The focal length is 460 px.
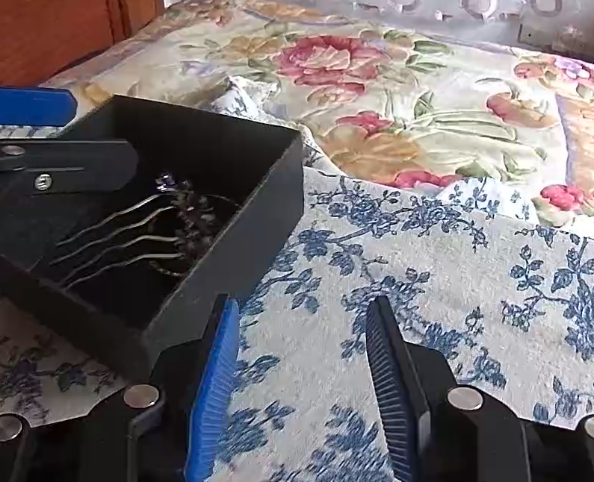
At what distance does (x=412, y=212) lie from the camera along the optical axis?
0.253m

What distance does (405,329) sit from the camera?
0.665 ft

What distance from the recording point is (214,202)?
0.246m

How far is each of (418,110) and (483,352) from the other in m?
0.770

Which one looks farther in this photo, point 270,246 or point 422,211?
point 422,211

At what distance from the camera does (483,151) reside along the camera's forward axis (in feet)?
2.512

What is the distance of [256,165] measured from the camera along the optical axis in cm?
22.9

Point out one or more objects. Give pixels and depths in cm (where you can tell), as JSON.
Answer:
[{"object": "box", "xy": [229, 207]}, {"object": "comb", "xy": [193, 221], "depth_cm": 23.1}, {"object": "cloth", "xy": [529, 328], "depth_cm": 19.6}]

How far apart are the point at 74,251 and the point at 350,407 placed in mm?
167

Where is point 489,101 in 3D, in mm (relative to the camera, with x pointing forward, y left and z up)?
(900, -415, 294)

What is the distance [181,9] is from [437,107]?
82.8 centimetres

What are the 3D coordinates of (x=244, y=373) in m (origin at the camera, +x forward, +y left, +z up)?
(0.191, 0.022, -0.057)

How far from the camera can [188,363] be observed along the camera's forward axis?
91 millimetres

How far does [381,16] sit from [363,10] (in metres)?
0.083

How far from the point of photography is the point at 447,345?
195 mm

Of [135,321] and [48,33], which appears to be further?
[48,33]

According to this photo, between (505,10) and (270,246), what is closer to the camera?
(270,246)

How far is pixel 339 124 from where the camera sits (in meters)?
0.817
